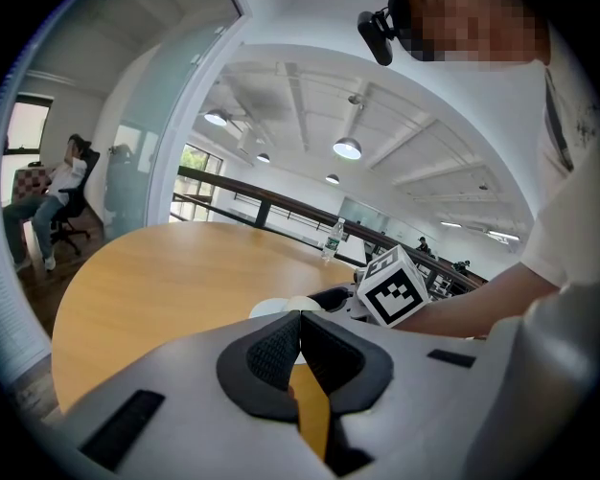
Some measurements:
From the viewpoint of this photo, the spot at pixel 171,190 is 0.79 m away.
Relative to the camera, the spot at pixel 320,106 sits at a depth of 2.94 m.
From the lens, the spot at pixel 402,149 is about 3.44 m away.
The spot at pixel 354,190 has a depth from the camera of 5.80 m.
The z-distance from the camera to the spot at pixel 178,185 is 3.92 m.
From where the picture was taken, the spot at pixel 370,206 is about 5.92 m away.
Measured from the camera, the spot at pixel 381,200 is 5.79 m away.
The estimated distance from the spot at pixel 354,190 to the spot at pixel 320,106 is 3.62 m.
